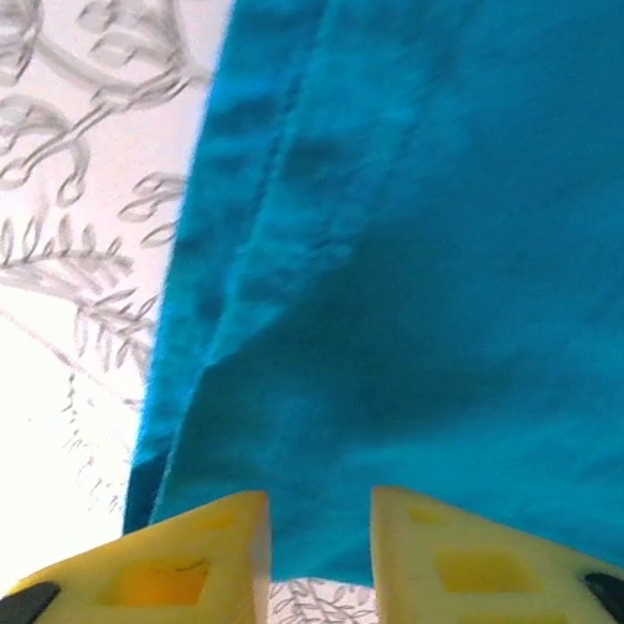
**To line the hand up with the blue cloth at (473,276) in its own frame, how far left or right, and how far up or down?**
Right 1.1 in, up 1.3 in

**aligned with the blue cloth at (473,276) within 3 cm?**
No

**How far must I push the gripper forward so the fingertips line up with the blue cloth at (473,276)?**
1.0 in

